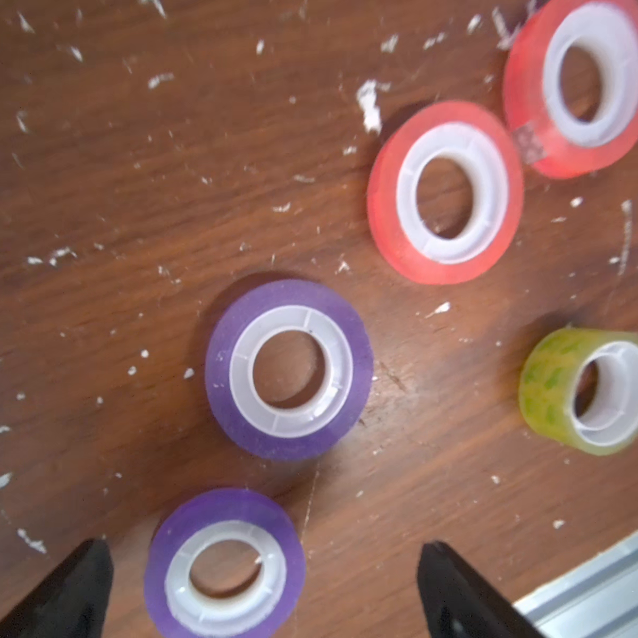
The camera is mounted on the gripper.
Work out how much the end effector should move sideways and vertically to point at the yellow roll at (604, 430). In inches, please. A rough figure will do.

5 in to the right, 0 in up

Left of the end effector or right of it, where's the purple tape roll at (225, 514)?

Left

